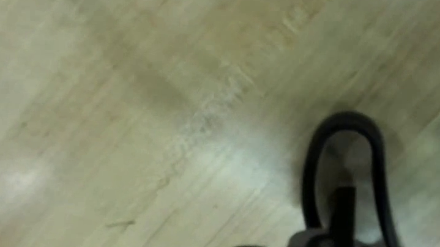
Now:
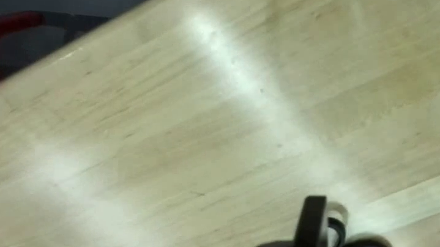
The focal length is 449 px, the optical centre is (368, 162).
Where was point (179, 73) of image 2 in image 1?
out of view
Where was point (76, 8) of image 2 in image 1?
hidden
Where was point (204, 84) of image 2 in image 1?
[43, 0]
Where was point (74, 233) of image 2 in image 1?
out of view
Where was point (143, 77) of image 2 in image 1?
out of view
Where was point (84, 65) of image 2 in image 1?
out of view
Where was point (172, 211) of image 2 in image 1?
out of view
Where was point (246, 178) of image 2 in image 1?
[191, 160]
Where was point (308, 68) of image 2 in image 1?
out of view
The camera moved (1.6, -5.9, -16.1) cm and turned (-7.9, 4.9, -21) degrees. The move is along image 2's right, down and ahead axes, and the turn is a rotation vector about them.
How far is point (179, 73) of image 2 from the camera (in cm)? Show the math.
In image 1: out of view, so can't triangulate
Depth by eye ≈ 28.8 cm
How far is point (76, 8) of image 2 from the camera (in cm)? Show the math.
In image 1: hidden, so can't triangulate
Depth by eye ≈ 129.5 cm
